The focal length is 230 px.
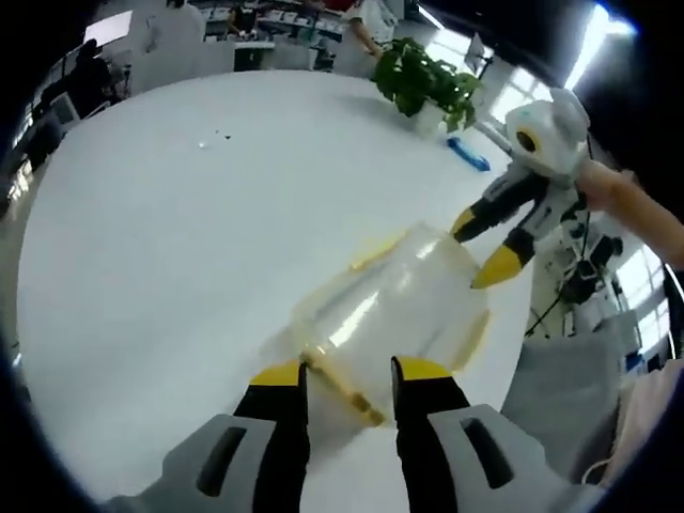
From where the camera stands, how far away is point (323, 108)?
0.515 m

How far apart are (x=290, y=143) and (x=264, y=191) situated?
5.67 inches

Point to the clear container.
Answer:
[395, 306]

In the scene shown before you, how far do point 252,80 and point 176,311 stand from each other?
798 millimetres

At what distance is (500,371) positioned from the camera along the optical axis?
9.02 inches

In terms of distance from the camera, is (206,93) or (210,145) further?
(206,93)

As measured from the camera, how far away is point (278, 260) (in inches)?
8.80

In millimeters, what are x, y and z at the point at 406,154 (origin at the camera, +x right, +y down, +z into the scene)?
(135, -240, 482)

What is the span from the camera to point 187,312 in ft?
0.528

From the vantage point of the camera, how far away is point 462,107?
21.36 inches

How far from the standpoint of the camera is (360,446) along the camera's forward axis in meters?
0.144

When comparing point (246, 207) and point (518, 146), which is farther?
point (246, 207)

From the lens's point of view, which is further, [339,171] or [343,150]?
[343,150]

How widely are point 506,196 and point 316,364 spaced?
23.1 cm

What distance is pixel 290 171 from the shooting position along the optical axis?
0.310 metres

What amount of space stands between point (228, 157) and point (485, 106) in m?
4.617

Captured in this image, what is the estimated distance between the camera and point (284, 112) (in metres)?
0.435

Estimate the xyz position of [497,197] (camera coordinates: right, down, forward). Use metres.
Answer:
(0.155, -0.062, 0.194)
